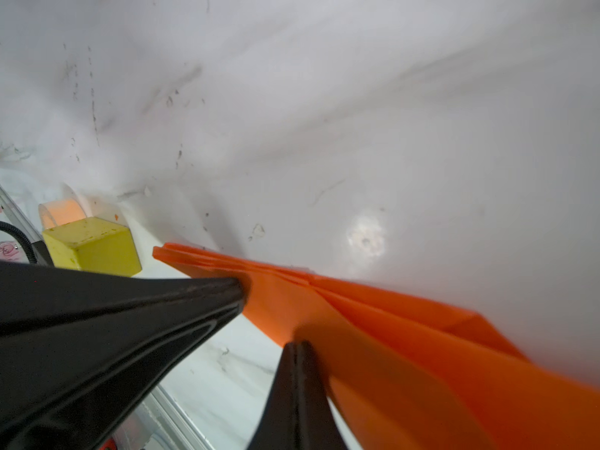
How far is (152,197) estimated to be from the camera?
12.6 cm

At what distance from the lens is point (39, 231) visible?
0.312 m

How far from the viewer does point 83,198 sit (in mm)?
184

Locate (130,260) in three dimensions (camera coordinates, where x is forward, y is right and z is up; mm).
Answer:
(157, -107, -21)

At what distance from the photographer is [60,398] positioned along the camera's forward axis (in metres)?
0.060

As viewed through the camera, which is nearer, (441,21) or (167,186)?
(441,21)

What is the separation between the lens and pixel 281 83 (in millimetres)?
67

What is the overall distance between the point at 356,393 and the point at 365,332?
0.078ft

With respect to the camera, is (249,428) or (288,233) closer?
(288,233)

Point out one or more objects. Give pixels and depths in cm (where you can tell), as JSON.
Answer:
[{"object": "block", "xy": [93, 246], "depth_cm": 13.9}, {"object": "tape ring", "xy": [59, 210]}]

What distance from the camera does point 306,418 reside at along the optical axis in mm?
63

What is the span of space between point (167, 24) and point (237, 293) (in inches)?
3.67

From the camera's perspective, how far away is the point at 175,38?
0.082 m

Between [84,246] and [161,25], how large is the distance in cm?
11.6

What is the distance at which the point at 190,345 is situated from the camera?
0.318ft

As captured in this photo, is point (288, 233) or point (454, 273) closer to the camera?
point (454, 273)

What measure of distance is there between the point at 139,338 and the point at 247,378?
7.6 cm

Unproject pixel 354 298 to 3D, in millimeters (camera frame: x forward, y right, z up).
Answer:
(76, 16, -20)
